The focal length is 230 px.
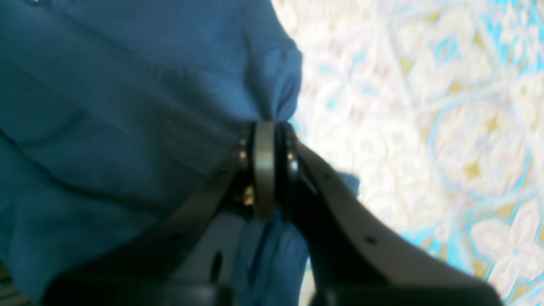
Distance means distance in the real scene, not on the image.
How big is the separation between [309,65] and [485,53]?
0.155m

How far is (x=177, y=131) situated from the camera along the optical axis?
0.491 ft

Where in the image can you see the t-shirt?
(106,106)

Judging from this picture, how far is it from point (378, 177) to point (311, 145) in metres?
0.060

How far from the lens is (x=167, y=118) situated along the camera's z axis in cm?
15.0

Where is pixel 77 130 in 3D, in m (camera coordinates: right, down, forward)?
(-0.124, -0.015, 0.148)

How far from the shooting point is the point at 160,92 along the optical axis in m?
0.150

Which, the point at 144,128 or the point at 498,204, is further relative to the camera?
the point at 498,204

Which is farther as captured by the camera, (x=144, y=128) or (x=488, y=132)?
(x=488, y=132)

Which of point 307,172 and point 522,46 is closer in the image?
point 307,172

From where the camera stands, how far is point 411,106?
0.196 m

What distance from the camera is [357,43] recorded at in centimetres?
20.5

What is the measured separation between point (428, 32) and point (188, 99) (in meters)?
0.213

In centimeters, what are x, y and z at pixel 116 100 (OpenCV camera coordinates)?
(-10.0, -3.4, 14.9)

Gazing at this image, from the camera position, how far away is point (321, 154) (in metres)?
0.192

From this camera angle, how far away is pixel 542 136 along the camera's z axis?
19.1 cm

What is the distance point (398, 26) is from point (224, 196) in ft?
0.731

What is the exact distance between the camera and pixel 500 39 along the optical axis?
203 mm
